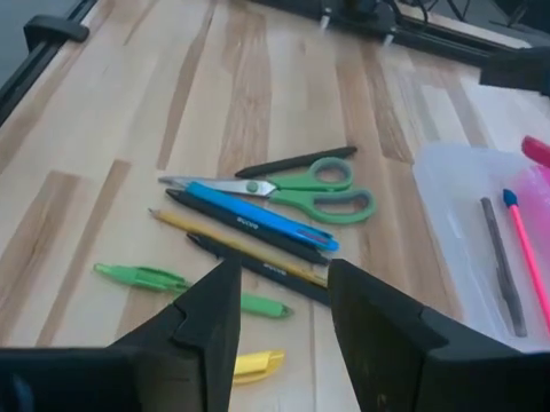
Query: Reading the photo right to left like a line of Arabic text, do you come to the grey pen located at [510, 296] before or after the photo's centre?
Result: before
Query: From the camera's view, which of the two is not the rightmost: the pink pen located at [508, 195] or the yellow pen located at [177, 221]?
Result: the yellow pen
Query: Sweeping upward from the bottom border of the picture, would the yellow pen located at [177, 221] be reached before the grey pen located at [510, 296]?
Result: no
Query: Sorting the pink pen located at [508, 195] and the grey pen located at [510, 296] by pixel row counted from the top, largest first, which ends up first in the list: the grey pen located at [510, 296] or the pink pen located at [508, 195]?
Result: the grey pen
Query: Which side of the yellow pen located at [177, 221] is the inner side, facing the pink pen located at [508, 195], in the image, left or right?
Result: right
